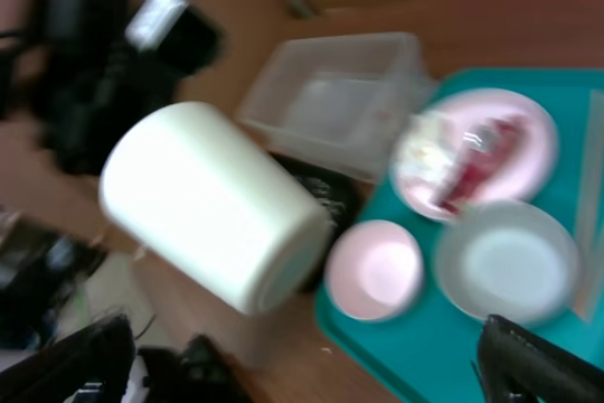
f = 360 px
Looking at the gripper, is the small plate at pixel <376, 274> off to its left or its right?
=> Right.
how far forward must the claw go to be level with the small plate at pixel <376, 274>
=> ~309 mm.
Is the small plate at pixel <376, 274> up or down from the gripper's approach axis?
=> Down.
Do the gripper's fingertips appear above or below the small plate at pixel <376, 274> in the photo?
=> Below.
